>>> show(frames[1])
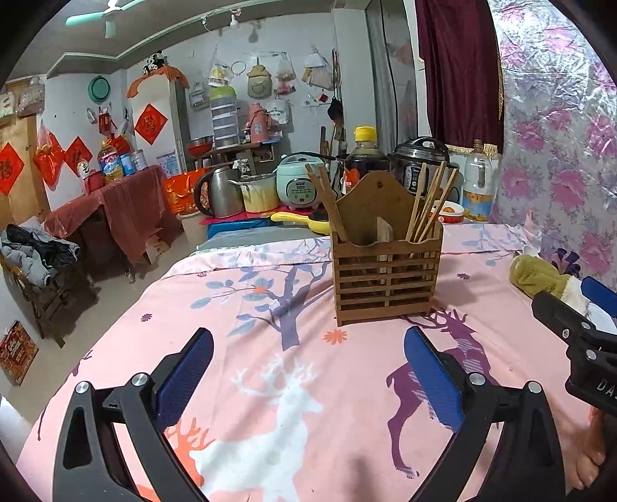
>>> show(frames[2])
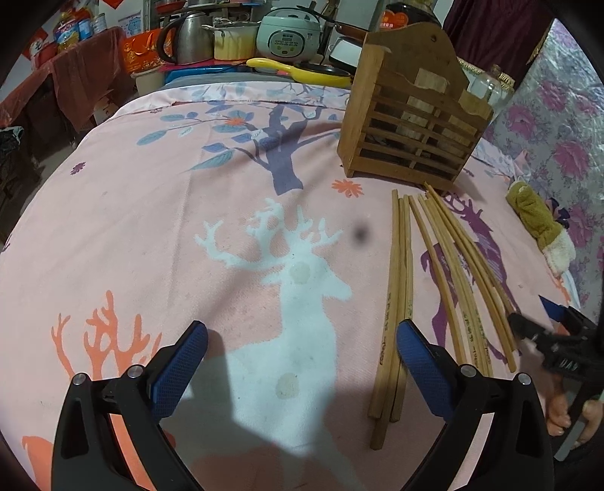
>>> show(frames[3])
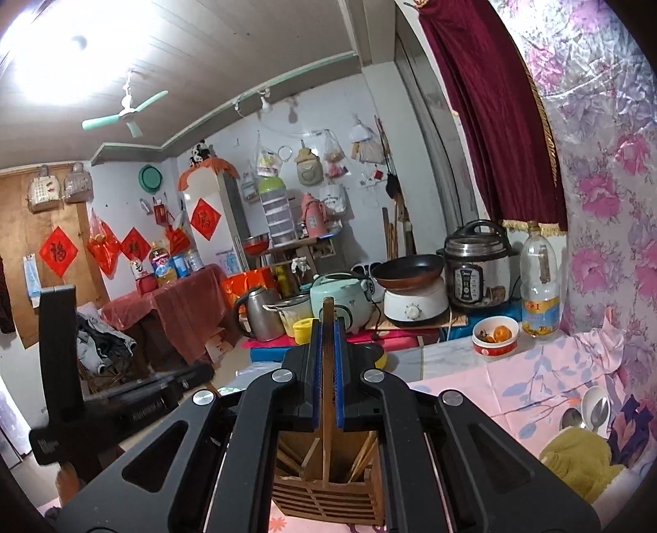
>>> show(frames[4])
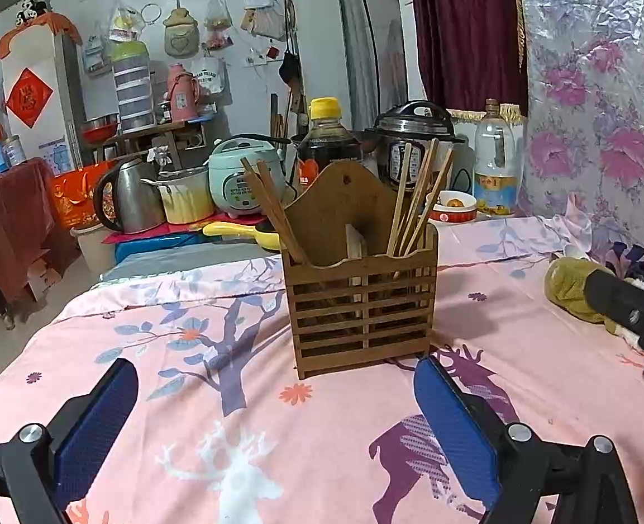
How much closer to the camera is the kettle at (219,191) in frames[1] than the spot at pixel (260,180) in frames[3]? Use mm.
1490 mm
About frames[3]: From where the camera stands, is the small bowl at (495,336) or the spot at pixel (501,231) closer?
the small bowl at (495,336)
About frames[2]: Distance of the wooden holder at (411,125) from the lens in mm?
176 mm
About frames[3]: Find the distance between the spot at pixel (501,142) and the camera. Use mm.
608 mm
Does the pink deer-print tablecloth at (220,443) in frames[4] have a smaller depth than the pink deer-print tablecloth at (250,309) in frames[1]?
yes
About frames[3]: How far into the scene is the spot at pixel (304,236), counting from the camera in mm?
2197 mm
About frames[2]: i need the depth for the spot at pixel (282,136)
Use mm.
231 mm
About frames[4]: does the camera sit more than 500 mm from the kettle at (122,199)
yes
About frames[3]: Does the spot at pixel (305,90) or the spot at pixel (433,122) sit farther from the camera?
the spot at pixel (305,90)
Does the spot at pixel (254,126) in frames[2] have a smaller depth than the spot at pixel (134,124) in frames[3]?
yes
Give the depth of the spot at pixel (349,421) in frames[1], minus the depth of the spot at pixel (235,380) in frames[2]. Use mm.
81 mm
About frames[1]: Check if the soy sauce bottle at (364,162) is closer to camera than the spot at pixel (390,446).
no
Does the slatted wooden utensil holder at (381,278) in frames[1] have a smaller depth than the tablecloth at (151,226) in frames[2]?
no
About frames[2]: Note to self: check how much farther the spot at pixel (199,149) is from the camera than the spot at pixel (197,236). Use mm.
56 mm
